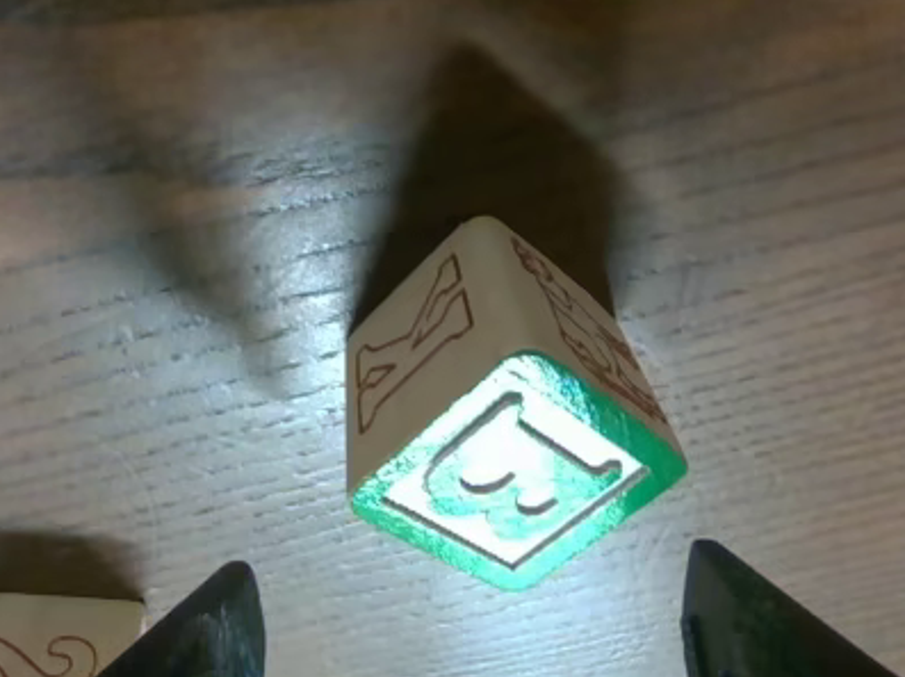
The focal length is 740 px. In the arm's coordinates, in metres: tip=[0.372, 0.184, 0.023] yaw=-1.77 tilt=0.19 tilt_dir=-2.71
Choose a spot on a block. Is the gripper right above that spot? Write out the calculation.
Block: pixel (511, 438)
Where the gripper would land: (433, 449)
Error right in the picture ≈ 0.007 m
Error up in the picture ≈ 0.027 m
Picture right, in the arm's axes = (cos(yaw), sin(yaw)) = (cos(-1.77), sin(-1.77)) = (-0.198, -0.980)
Picture up, in the arm's axes = (-sin(yaw), cos(yaw)) = (0.980, -0.198)
Move = error right · picture right + error up · picture up = 0.007 · (-0.198, -0.980) + 0.027 · (0.980, -0.198) = (0.025, -0.012) m
Goal = tip + move = (0.372, 0.184) + (0.025, -0.012) = (0.397, 0.172) m
Distance to move = √(0.025² + (-0.012)²) = 0.028 m
Lined up (within 0.02 m)? 0.028 ≥ 0.02, so no
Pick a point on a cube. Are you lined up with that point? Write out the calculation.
Cube: pixel (35, 643)
Where the gripper would land: (433, 449)
Error right in the picture ≈ -0.069 m
Error up in the picture ≈ -0.030 m
Picture right, in the arm's axes = (cos(yaw), sin(yaw)) = (cos(-1.77), sin(-1.77)) = (-0.198, -0.980)
Picture up, in the arm's axes = (-sin(yaw), cos(yaw)) = (0.980, -0.198)
Move = error right · picture right + error up · picture up = -0.069 · (-0.198, -0.980) + (-0.030) · (0.980, -0.198) = (-0.016, 0.074) m
Goal = tip + move = (0.372, 0.184) + (-0.016, 0.074) = (0.356, 0.258) m
Distance to move = √((-0.016)² + 0.074²) = 0.076 m
Lined up (within 0.02 m)? 0.076 ≥ 0.02, so no
